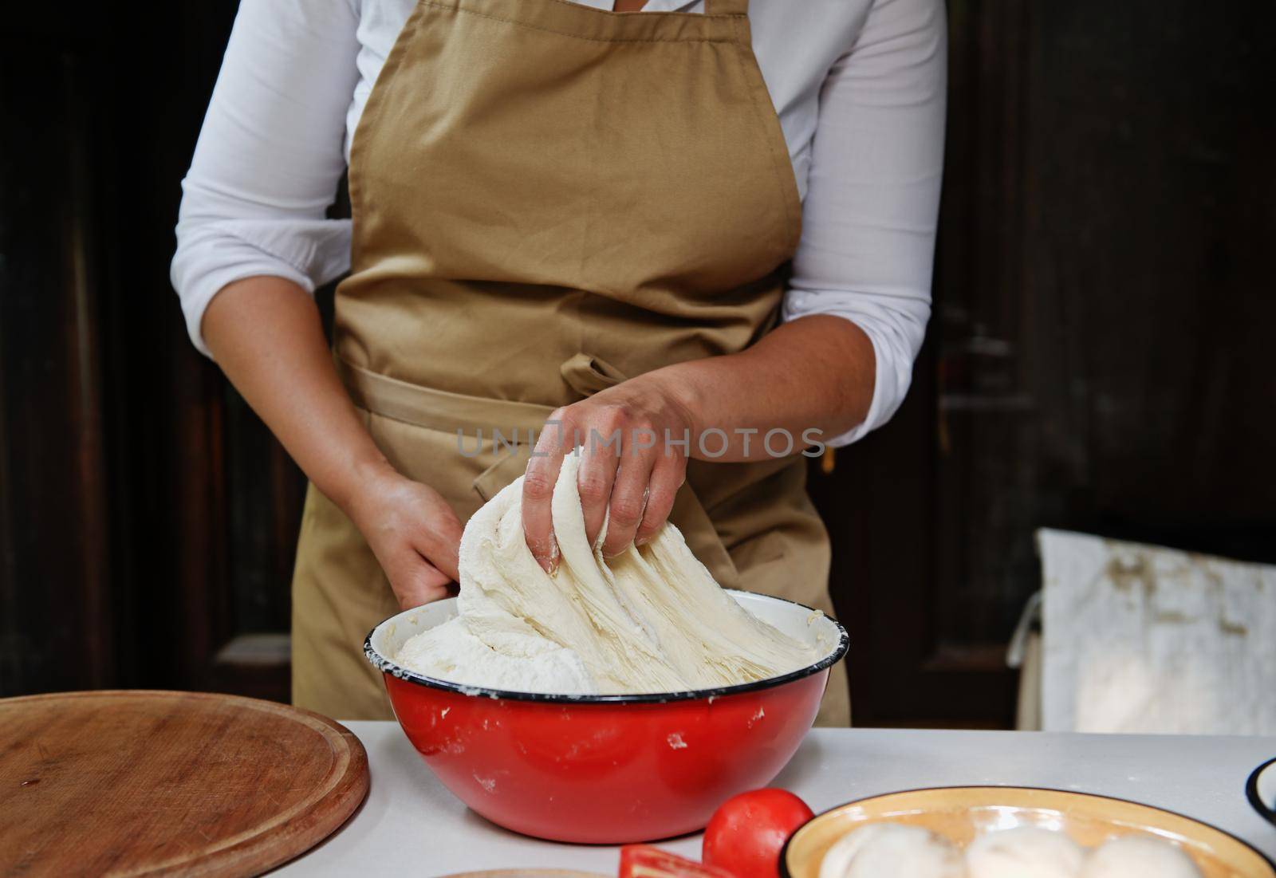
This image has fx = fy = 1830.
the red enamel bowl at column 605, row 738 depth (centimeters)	111
